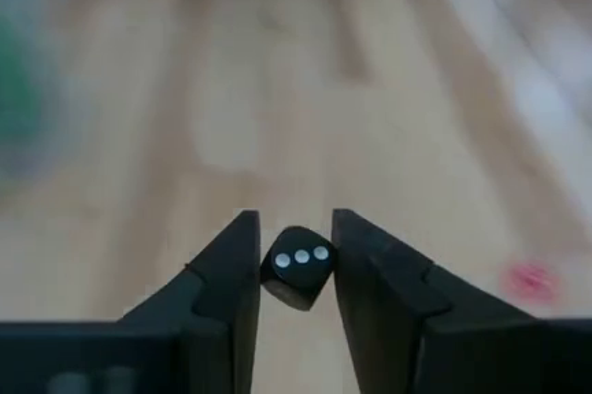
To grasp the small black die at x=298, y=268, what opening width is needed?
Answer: 1.5 cm
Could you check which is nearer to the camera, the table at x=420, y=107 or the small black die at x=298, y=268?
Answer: the small black die
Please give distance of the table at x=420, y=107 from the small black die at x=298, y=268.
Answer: 23.0 cm
